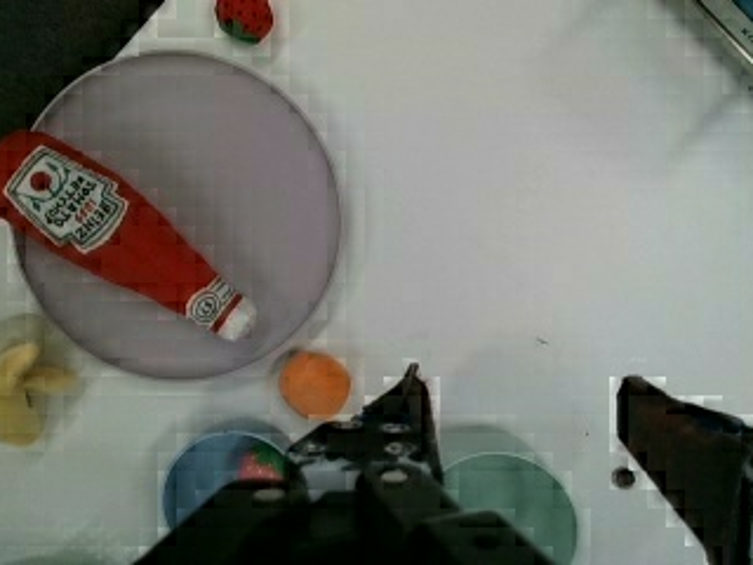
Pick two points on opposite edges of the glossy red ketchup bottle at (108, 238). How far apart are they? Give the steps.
Actual size ≈ 6.3 cm
Endpoints: (89, 269), (137, 193)
Apparent size = √((137 - 89)² + (269 - 193)²) = 90 px
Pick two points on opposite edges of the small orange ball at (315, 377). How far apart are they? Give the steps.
Actual size ≈ 5.0 cm
Endpoints: (315, 351), (315, 417)
Apparent size = 417 - 351 = 66 px
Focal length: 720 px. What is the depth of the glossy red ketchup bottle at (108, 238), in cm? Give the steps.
Distance = focal length × actual size / apparent size = 720 × 6.3 / 90 = 50.4 cm
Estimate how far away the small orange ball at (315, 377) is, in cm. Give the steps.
Distance = focal length × actual size / apparent size = 720 × 5.0 / 66 = 54.5 cm
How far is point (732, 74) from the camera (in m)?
0.584
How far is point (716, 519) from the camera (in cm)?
13.8
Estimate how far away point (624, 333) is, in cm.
57.8
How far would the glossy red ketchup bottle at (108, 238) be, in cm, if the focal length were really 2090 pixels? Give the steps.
Distance = focal length × actual size / apparent size = 2090 × 6.3 / 90 = 146.3 cm
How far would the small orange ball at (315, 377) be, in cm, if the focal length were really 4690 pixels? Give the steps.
Distance = focal length × actual size / apparent size = 4690 × 5.0 / 66 = 355.3 cm
